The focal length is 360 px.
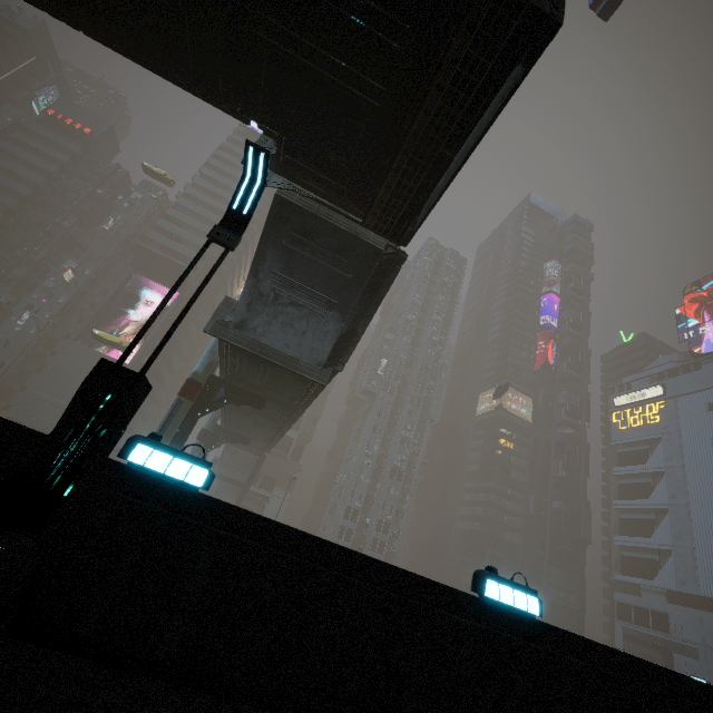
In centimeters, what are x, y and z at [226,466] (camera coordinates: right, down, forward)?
(-1628, 1376, 4472)

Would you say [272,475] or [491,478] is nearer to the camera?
[272,475]

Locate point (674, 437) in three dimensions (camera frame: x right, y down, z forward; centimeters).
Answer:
(5306, 1347, 5947)

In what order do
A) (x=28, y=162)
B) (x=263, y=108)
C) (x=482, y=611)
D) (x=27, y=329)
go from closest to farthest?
1. (x=482, y=611)
2. (x=263, y=108)
3. (x=27, y=329)
4. (x=28, y=162)

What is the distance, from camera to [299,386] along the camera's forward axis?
17719mm

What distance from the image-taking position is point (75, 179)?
63500 millimetres

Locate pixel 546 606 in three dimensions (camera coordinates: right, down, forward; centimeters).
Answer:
(3288, 4330, 6172)

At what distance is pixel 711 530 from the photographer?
164 ft

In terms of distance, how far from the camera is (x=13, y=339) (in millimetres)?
51500

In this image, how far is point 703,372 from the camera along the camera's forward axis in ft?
196

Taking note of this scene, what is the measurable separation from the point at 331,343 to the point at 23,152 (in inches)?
3047

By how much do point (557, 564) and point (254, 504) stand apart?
184 ft

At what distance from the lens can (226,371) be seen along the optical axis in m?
19.3

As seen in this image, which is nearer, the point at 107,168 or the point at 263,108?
the point at 263,108

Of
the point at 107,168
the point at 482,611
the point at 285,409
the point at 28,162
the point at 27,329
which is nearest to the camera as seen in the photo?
the point at 482,611

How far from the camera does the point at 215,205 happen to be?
65.7 metres

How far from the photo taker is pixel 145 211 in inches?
2584

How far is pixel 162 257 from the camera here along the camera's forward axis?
58875 millimetres

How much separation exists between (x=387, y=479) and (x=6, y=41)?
109m

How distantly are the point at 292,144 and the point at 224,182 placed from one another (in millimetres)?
68460

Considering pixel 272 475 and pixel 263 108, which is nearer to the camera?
pixel 263 108

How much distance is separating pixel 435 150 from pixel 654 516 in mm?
74248

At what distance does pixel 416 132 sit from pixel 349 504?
5968 centimetres
